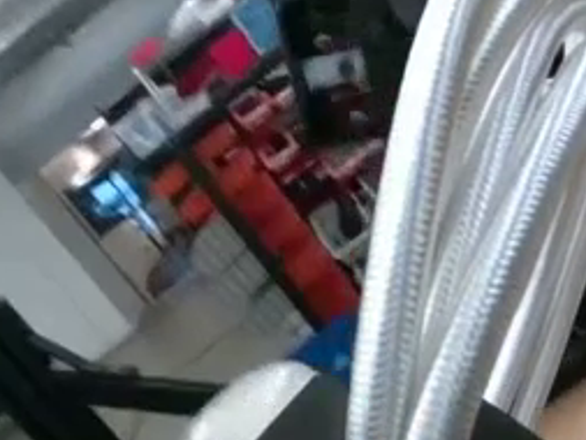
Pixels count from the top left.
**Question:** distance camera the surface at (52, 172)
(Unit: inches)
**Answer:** 178.8

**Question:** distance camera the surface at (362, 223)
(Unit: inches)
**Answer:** 92.8

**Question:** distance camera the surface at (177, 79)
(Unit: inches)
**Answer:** 109.7

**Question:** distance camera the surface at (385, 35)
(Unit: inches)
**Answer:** 9.8

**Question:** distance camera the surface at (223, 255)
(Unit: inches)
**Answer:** 114.7

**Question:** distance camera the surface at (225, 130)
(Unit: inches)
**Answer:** 101.9

